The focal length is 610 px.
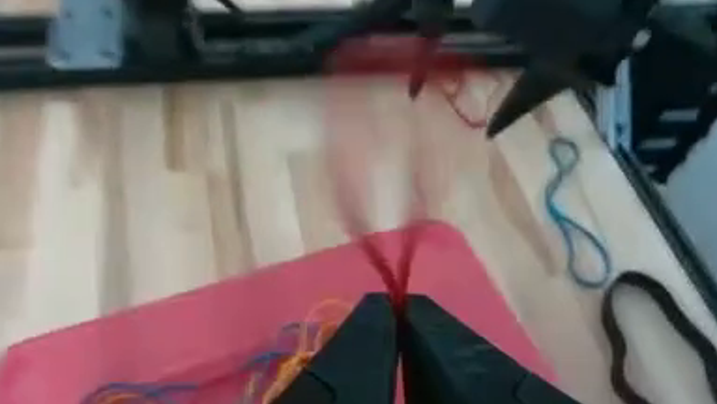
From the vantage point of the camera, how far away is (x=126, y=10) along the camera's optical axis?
0.444 m

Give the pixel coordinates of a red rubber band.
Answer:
(388,266)

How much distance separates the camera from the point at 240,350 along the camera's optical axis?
35.7cm

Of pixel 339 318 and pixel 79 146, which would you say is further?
pixel 79 146

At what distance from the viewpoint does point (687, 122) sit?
2.235 ft

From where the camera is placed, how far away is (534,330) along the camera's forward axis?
15.70 inches

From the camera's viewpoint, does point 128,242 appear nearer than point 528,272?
Yes

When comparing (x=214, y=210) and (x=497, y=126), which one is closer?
(x=497, y=126)

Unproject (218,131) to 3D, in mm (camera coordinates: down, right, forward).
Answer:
(-54, -109, 470)

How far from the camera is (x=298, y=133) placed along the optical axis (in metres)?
0.481

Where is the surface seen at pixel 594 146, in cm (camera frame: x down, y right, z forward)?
(-4.6, 20.0, 52.0)

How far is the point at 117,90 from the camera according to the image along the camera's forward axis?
482 mm

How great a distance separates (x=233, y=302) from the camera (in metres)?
0.332

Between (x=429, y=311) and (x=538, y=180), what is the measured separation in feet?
1.349

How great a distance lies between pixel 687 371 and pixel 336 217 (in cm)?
25.3

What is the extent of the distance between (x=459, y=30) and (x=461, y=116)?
0.337 feet

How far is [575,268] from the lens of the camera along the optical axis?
0.435 metres

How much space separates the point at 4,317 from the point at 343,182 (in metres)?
0.240
